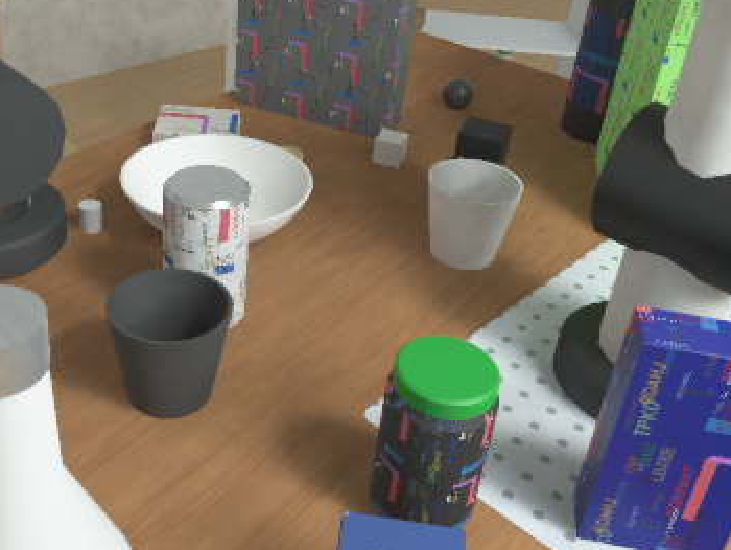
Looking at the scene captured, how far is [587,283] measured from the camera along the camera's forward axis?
2.804 ft

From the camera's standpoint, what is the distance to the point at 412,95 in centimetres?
117.7

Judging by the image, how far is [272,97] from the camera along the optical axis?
1.077 meters

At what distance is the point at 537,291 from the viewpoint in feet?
2.736

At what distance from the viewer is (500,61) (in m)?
1.312

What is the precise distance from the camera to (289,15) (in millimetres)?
1016

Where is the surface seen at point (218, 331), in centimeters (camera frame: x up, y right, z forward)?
(-3.7, -9.9, 61.4)

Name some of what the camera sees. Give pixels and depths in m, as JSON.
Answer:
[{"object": "cube", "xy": [483, 141], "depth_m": 0.872}]

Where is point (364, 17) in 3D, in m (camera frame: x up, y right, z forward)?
(0.280, -0.001, 0.987)

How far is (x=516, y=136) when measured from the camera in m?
1.105

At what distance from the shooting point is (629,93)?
93.9 centimetres
